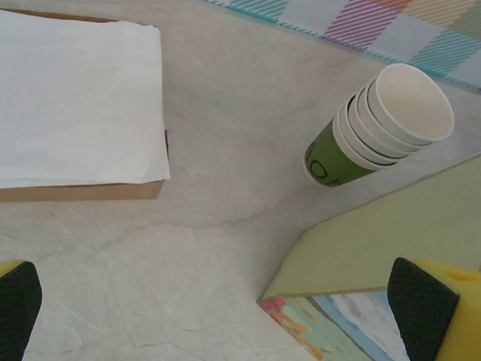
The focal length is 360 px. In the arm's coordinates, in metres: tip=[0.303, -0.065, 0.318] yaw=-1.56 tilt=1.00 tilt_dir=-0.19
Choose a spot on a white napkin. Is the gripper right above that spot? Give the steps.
White napkin: at (55, 105)
Going straight down, the gripper lands at: (120, 326)
Gap right in the image ≈ -0.092 m
Gap up in the image ≈ 0.194 m
Image right, in the arm's axes = (cos(yaw), sin(yaw)) = (cos(-1.56), sin(-1.56)) = (0.011, -1.000)
Image up, in the arm's axes = (-sin(yaw), cos(yaw)) = (1.000, 0.011)
Move = gap right × image right + gap up × image up = -0.092 × (0.011, -1.000) + 0.194 × (1.000, 0.011) = (0.193, 0.094) m
Target = tip + move = (0.303, -0.065) + (0.193, 0.094) = (0.496, 0.029) m
Length of the move = √(0.193² + 0.094²) = 0.215 m
Lined up (within 0.02 m)? 0.215 ≥ 0.02, so no
